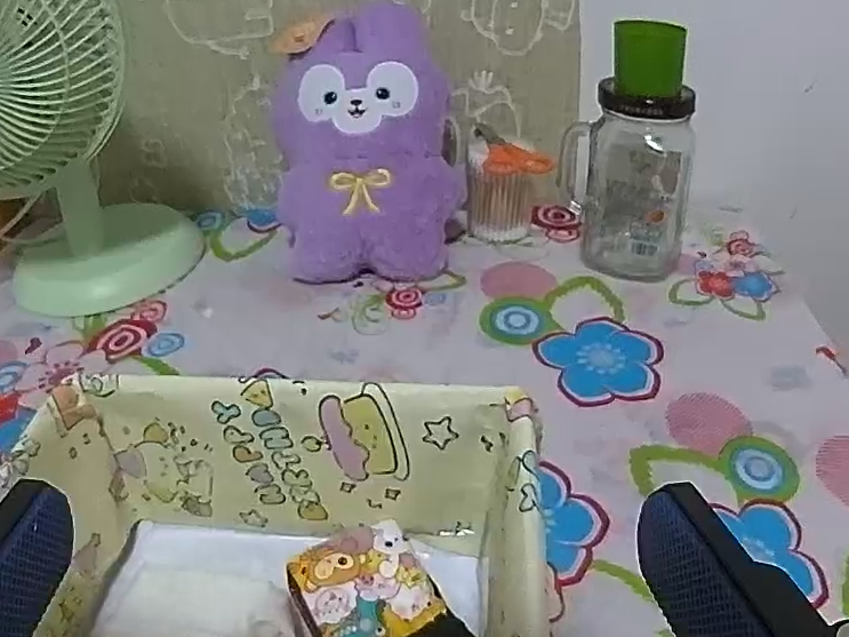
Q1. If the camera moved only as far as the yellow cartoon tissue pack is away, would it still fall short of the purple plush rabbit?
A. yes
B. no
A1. A

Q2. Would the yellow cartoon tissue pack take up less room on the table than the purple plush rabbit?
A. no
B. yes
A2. B

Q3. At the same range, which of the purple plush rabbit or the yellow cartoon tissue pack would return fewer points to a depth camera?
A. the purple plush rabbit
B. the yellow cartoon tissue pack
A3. B

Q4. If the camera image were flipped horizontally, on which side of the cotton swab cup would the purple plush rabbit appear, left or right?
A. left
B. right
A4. B

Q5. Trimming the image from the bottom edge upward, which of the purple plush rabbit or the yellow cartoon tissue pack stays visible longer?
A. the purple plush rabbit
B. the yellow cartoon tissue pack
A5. A

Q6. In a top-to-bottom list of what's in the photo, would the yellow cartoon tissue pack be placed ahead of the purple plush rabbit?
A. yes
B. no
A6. B

